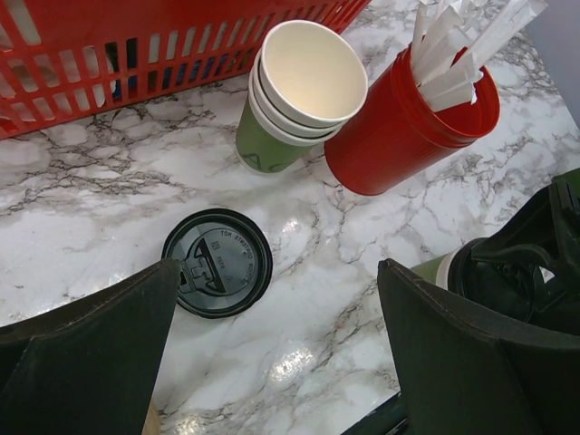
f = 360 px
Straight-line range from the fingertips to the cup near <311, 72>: 184 mm.
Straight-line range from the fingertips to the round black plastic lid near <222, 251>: 170 mm.
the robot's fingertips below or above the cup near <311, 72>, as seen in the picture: Below.
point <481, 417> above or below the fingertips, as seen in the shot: Below.
